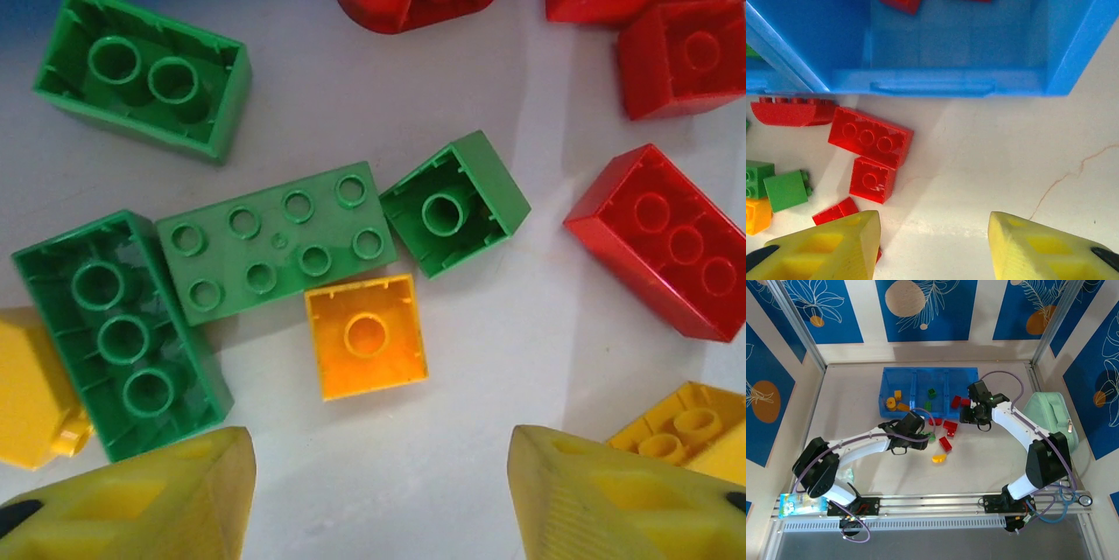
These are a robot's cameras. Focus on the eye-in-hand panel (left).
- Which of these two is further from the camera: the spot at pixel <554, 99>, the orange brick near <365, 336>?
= spot at pixel <554, 99>
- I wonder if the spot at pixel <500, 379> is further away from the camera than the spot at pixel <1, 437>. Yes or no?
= Yes
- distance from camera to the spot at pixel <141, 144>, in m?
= 0.144
